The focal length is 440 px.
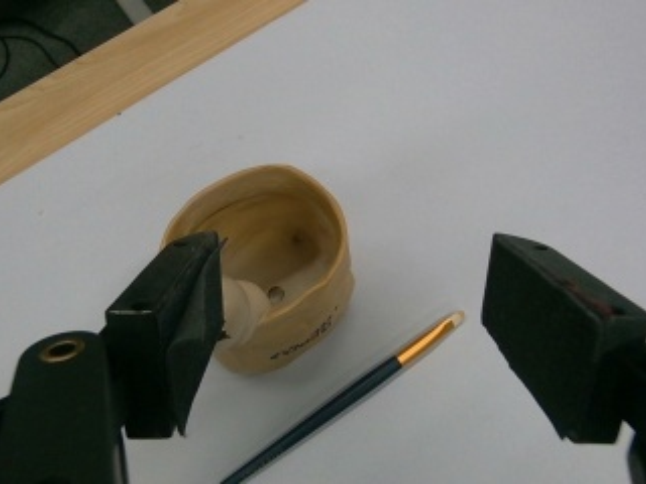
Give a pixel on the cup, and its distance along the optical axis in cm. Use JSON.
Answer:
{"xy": [273, 267], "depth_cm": 24.5}

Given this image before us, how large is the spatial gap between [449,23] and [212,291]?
30.3cm

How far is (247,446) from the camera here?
21.5 cm

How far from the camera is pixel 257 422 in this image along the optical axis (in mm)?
219

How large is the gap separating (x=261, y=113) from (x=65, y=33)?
4.835ft

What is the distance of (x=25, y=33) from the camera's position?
4.597ft

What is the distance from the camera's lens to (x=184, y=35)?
1.183 feet

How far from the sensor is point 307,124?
11.46 inches

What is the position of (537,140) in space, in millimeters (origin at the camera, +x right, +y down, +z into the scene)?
(134, -63, 275)

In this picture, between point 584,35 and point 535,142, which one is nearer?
point 535,142

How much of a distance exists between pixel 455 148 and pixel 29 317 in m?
0.276

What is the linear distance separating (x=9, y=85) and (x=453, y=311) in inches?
62.40

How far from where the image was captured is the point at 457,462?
0.207 m

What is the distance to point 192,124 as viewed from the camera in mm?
297

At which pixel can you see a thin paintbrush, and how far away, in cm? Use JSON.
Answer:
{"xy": [348, 394], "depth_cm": 21.9}

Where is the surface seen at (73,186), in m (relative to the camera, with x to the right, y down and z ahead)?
(-0.165, -0.037, 0.284)

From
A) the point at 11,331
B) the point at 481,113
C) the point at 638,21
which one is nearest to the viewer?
the point at 11,331

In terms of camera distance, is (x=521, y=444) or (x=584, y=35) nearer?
(x=521, y=444)

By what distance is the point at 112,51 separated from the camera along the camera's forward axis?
0.359 meters
